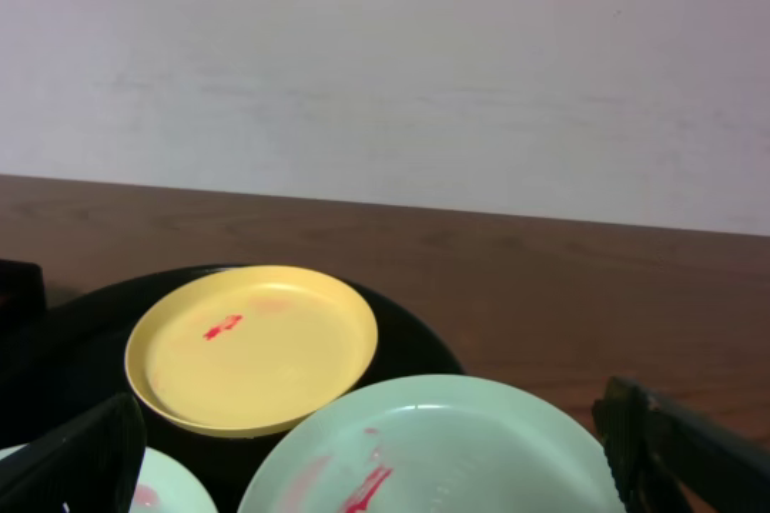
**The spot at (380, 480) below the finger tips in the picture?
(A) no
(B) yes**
B

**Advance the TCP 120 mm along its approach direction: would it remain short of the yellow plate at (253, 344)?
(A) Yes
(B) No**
A

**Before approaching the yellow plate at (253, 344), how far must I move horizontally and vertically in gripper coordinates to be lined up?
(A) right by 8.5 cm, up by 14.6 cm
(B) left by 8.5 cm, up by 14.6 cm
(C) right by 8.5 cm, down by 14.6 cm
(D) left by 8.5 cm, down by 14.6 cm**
D

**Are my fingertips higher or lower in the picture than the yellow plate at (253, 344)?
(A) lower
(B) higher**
A

